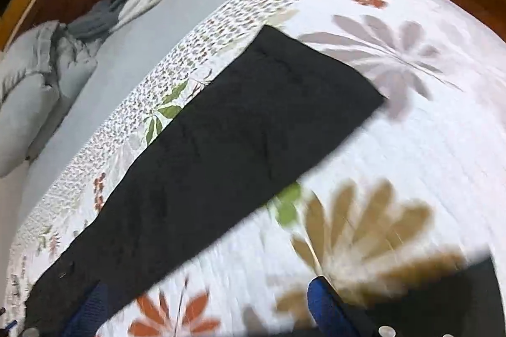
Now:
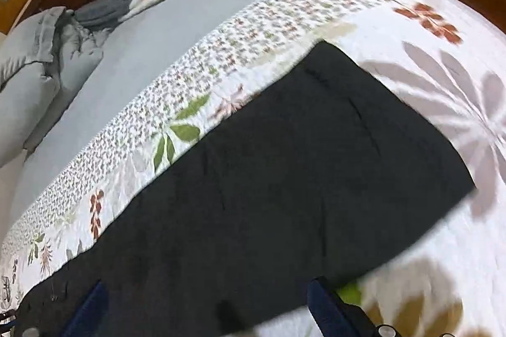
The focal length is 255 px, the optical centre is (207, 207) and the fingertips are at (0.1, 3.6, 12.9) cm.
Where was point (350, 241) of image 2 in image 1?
[287, 155]
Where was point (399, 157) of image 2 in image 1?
[321, 93]
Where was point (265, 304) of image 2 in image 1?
[231, 216]
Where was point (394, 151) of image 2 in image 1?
[317, 90]
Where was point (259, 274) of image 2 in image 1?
[225, 195]
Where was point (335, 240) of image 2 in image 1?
[276, 157]
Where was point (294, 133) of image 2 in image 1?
[245, 94]
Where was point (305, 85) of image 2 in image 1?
[253, 59]
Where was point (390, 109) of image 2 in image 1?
[315, 64]
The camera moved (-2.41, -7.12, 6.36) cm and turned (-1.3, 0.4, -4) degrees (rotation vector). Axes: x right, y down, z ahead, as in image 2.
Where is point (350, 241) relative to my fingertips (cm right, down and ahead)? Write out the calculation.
In image 1: (287, 155)
Lens distortion: too large to triangulate
Depth by eye ≈ 15.6 cm
Right of the camera ≈ 10.0 cm
Down from the camera ≈ 2.4 cm
From the fingertips = (right, down, depth) - fingertips = (10.0, 2.4, 15.6) - (0.1, 3.6, 12.9) = (9.9, -1.2, 2.7) cm
Would the fingertips close on that exact spot? no
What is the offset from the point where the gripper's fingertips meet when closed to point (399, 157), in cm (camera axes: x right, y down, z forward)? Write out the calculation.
In image 1: (321, 93)
Lens distortion: too large to triangulate
Depth by eye ≈ 14.5 cm
Right of the camera ≈ 14.0 cm
Down from the camera ≈ -3.7 cm
From the fingertips = (right, down, depth) - fingertips = (14.0, -3.7, 14.5) - (0.1, 3.6, 12.9) = (13.9, -7.3, 1.6) cm
Would the fingertips close on that exact spot? no
